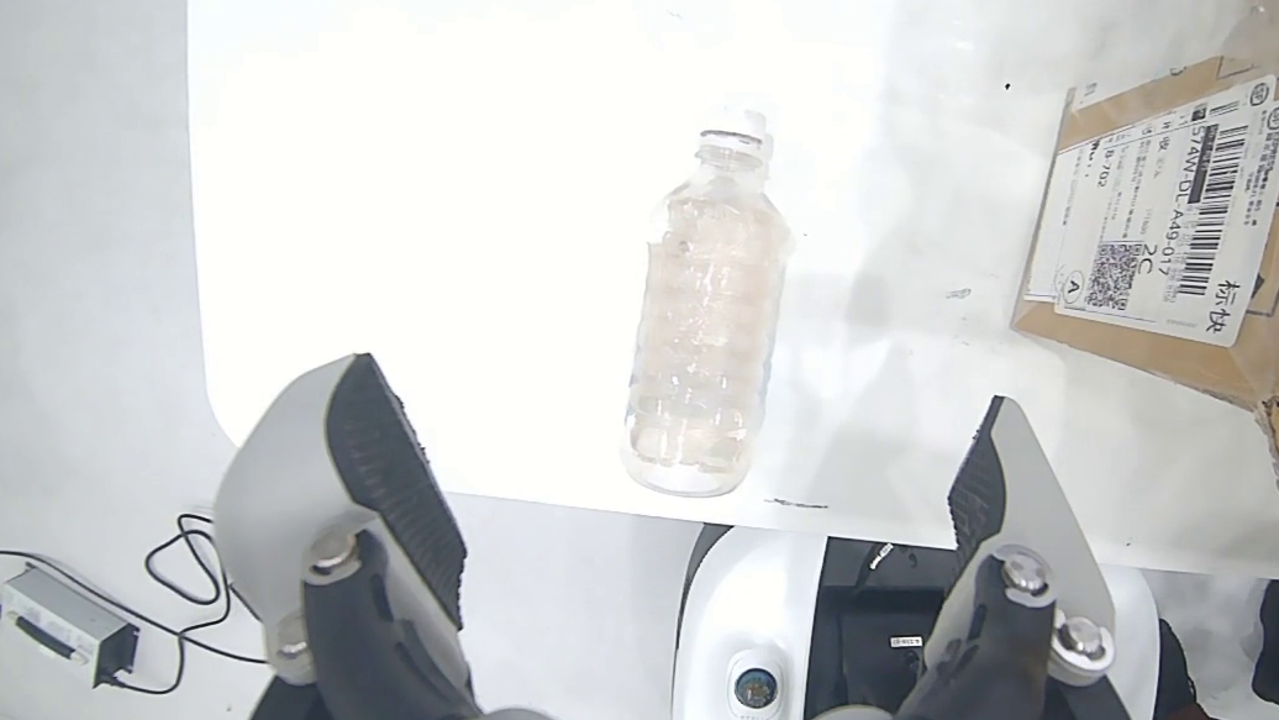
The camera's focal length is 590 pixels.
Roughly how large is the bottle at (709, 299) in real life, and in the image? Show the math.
Actual size ≈ 20.0 cm
Edges: (678, 494), (741, 111)
Size in pixels = √((741 − 678)² + (494 − 111)²) = 388 px
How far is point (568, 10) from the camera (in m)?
0.293
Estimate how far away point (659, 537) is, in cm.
103.3
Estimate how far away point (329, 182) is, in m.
0.318
